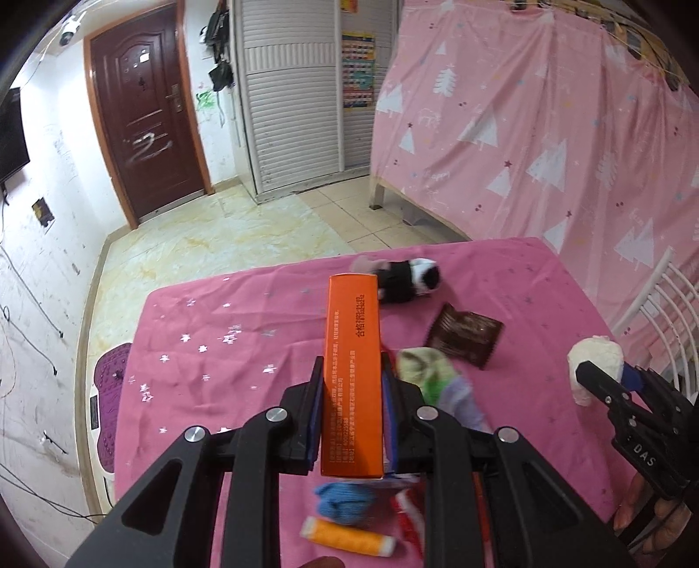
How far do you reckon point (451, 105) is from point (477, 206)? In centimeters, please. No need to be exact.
53 centimeters
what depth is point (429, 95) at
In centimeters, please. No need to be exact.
107 centimeters
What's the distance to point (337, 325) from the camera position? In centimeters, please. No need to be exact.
12 centimeters
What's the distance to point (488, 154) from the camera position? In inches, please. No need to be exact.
39 inches
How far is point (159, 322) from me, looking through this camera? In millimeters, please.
246 millimeters
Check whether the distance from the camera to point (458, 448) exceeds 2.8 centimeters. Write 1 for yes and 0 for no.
1
